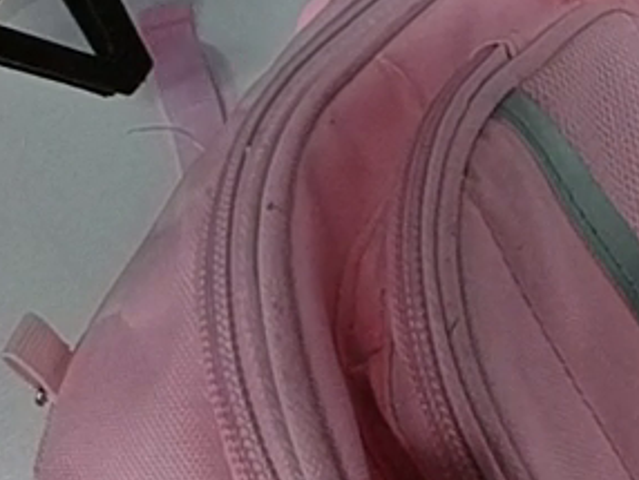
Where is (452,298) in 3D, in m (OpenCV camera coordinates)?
(0.024, 0.010, 0.137)

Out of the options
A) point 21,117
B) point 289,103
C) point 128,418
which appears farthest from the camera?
point 21,117

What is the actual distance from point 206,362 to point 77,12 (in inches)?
6.73

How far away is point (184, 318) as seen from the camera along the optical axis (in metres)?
0.122

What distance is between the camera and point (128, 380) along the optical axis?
5.04 inches

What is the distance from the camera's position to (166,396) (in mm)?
120

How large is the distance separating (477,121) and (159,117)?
0.216 meters

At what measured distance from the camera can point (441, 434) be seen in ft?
0.405

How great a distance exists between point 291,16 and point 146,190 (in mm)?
111

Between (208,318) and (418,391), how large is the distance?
37 millimetres

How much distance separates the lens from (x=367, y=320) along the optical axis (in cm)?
13.6

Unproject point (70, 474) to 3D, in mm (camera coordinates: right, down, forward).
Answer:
(-45, 42, 128)

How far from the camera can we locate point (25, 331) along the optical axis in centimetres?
30.8

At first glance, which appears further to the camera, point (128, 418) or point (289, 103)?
point (289, 103)

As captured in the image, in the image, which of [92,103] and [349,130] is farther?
[92,103]

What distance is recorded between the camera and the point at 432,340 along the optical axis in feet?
0.424

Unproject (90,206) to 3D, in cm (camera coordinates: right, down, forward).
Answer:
(-10.1, -1.4, 33.0)

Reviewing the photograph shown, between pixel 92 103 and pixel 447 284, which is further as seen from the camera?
pixel 92 103

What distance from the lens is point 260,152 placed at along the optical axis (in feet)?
0.447

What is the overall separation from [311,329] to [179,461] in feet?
0.096

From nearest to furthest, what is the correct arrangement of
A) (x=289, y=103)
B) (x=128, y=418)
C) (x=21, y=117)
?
(x=128, y=418) < (x=289, y=103) < (x=21, y=117)

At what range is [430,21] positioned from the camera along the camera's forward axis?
0.173m

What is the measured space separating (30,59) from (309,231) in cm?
14.8
